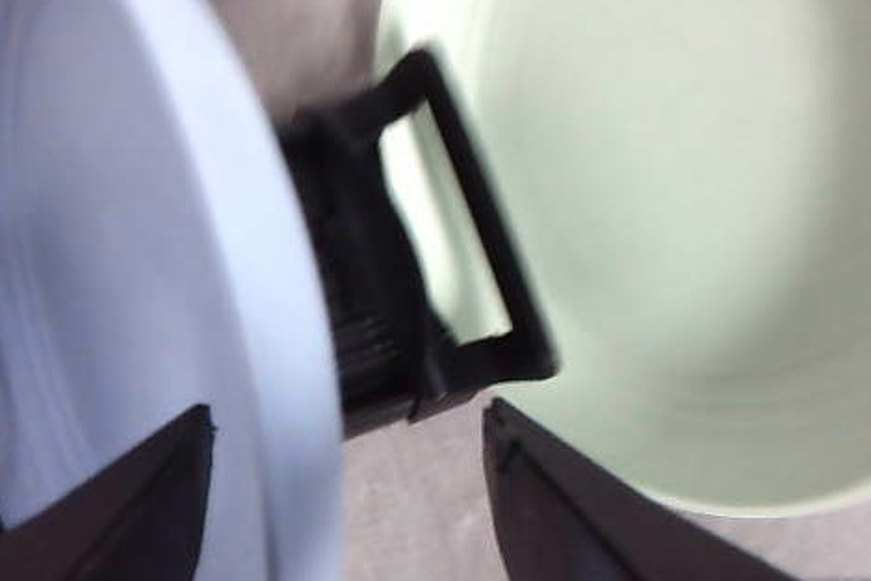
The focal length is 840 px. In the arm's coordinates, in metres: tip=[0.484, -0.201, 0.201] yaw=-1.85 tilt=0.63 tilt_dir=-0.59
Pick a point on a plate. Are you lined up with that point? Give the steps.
Plate: at (117, 240)
Where the gripper would land if it went straight down: (355, 461)
Gap right in the image ≈ -0.040 m
Gap up in the image ≈ 0.053 m
Image right, in the arm's axes = (cos(yaw), sin(yaw)) = (cos(-1.85), sin(-1.85)) = (-0.276, -0.961)
Image up, in the arm's axes = (-sin(yaw), cos(yaw)) = (0.961, -0.276)
Move = gap right · image right + gap up · image up = -0.040 · (-0.276, -0.961) + 0.053 · (0.961, -0.276) = (0.062, 0.024) m
Goal = tip + move = (0.484, -0.201) + (0.062, 0.024) = (0.546, -0.177) m
Distance to move = √(0.062² + 0.024²) = 0.066 m
Lined up (within 0.02 m)? 0.066 ≥ 0.02, so no
